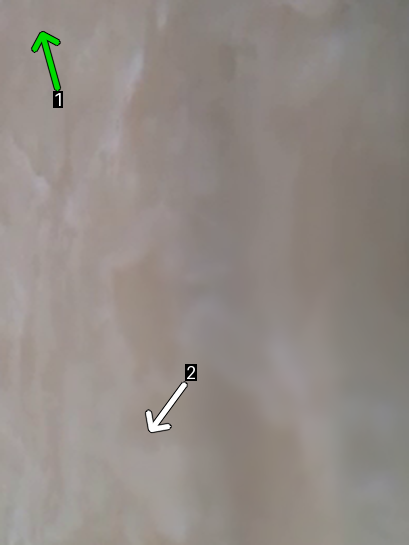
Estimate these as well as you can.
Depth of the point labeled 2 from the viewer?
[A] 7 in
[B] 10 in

B

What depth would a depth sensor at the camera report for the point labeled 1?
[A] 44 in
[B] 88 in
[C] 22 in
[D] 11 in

D

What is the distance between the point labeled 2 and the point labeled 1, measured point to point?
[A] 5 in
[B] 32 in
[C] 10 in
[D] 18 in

A

